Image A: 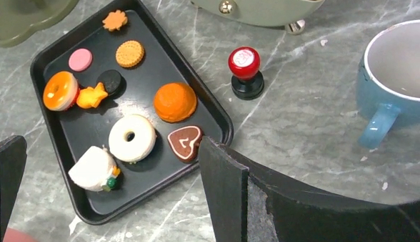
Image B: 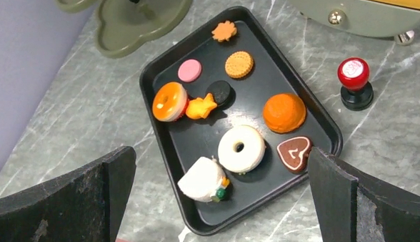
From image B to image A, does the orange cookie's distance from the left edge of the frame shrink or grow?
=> shrink
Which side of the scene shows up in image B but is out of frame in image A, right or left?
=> left
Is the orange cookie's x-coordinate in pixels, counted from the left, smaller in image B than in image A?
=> no
